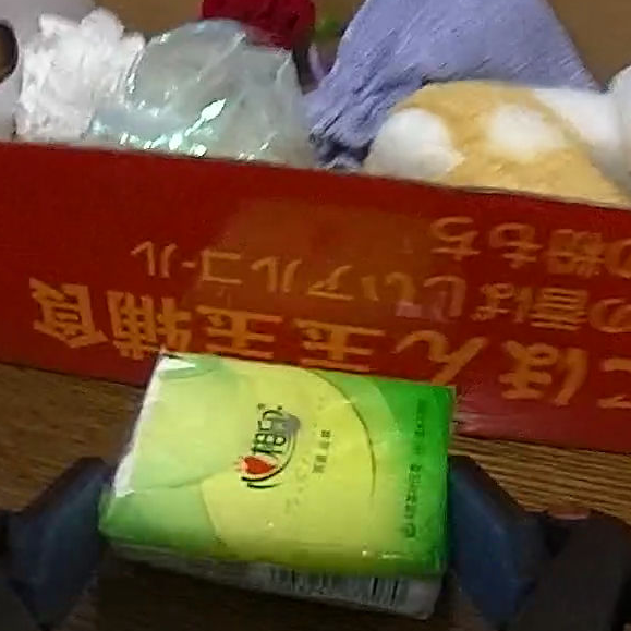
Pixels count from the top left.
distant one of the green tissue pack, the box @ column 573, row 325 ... The box.
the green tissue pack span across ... 5.5 cm.
